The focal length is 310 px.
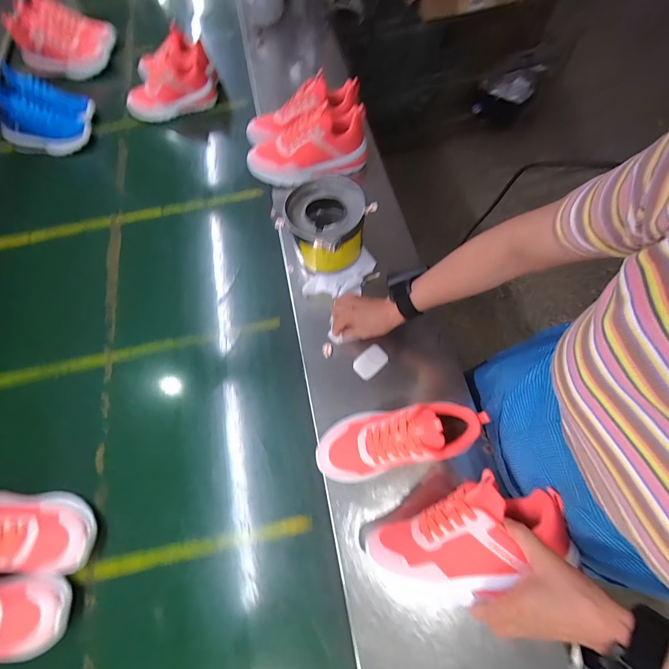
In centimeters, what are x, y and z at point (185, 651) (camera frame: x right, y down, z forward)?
(-21.1, 45.0, 43.7)

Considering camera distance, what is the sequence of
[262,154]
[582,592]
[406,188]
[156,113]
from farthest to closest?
1. [406,188]
2. [156,113]
3. [262,154]
4. [582,592]

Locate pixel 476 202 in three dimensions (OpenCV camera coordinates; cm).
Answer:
(74.3, -68.9, 160.8)

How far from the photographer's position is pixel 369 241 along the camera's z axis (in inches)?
32.28

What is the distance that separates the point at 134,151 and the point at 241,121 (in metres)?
0.30

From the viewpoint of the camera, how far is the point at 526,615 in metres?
0.30

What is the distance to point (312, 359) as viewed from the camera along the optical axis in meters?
0.55

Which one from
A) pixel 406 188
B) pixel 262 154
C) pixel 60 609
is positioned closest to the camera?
pixel 60 609

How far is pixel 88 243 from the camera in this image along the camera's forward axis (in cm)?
85.4

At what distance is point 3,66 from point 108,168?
276 mm

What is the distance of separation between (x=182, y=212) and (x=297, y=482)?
644 mm

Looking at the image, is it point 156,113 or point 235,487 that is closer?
point 235,487

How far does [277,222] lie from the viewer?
52.7 cm

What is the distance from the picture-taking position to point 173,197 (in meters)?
0.86

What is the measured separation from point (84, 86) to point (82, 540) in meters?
1.24

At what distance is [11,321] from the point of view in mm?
835

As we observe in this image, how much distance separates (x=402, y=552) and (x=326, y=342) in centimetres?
32.5

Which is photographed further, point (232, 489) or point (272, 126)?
point (272, 126)

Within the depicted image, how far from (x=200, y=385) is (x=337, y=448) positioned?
0.29 metres

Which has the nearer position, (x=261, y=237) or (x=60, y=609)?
(x=60, y=609)

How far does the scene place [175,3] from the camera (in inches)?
65.12

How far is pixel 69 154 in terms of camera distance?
81.4 centimetres

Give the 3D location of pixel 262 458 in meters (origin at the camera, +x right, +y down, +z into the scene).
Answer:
(-0.122, 0.211, 0.522)
